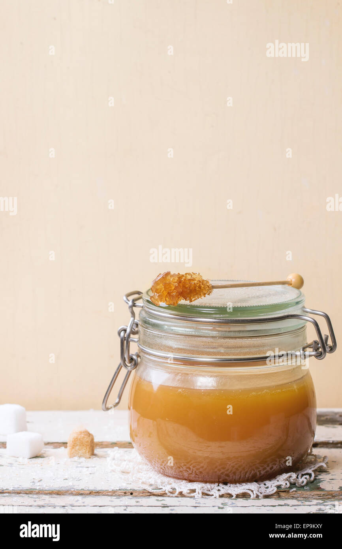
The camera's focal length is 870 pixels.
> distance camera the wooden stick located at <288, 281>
Roughly 51.8 cm
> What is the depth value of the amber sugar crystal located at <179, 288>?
Roughly 46.2 cm
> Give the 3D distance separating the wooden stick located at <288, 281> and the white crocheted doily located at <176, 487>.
Roughly 14.0 cm
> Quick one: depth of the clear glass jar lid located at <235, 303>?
Roughly 47.5 cm
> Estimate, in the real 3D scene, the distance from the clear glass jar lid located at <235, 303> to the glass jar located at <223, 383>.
Roughly 4.6 cm
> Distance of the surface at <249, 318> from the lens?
Roughly 45.6 cm
